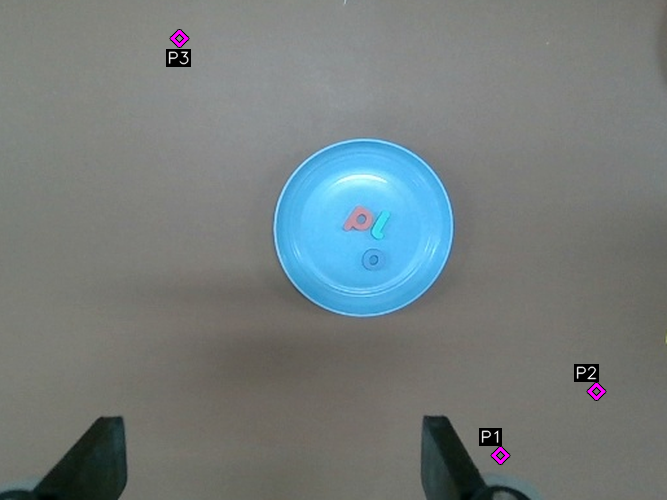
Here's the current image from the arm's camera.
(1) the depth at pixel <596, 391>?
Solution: 0.625 metres
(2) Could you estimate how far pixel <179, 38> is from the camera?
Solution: 0.537 metres
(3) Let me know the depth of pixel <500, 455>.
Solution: 0.630 metres
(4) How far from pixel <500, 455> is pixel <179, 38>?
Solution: 0.619 metres
